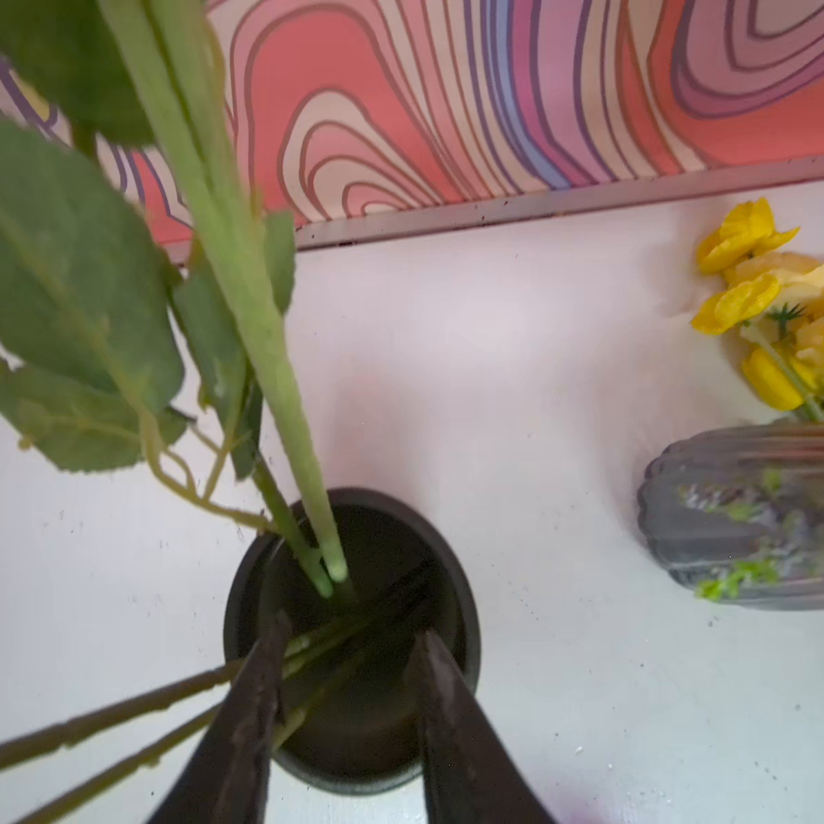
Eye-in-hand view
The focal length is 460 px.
Relative to my fingers, the yellow bloom near 747,299 is on my right.
Pointing the TCP at the yellow bloom near 747,299 means moving it in the image up.
Looking down the gripper's axis, the fingertips are behind the yellow bloom near 747,299 by 9.3in.
